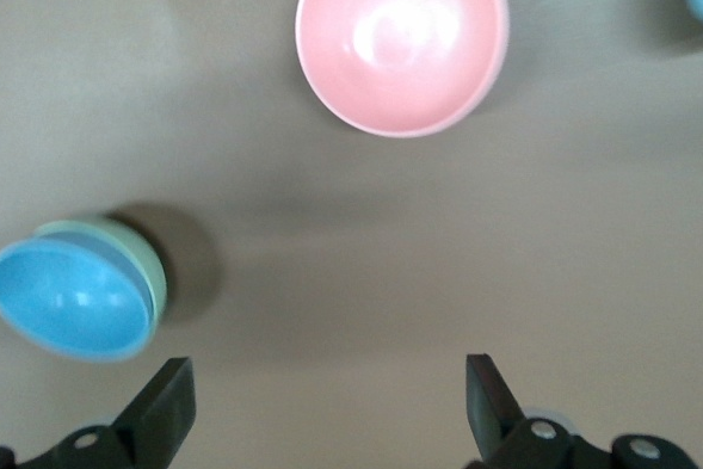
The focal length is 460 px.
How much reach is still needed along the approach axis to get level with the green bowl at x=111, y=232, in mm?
approx. 251 millimeters
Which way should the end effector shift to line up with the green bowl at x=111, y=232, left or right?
left
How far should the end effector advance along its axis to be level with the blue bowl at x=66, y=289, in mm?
approx. 274 millimeters
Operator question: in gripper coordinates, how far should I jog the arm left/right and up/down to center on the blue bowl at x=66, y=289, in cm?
left by 27.2 centimeters; down by 6.5 centimeters
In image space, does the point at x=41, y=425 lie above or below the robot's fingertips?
below
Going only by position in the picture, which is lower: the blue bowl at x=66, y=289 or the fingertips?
the fingertips
